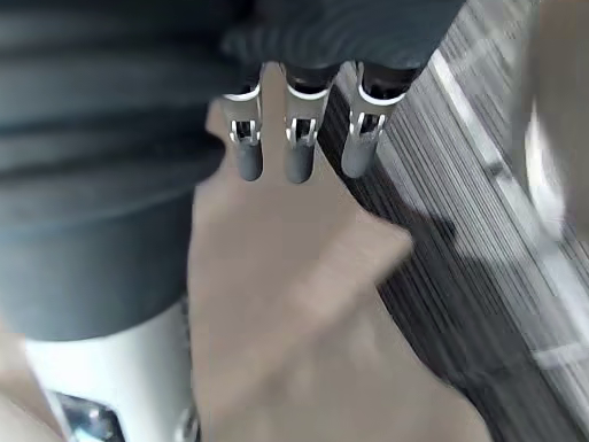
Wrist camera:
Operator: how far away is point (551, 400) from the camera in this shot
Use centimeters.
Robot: 52.8 centimeters
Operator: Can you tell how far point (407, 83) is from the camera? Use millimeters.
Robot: 116 millimeters
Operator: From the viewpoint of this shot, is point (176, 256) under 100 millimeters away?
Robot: Yes
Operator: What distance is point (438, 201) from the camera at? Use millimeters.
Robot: 590 millimeters
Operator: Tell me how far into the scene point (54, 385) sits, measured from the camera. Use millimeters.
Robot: 63 millimeters
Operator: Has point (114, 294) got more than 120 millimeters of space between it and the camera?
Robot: No
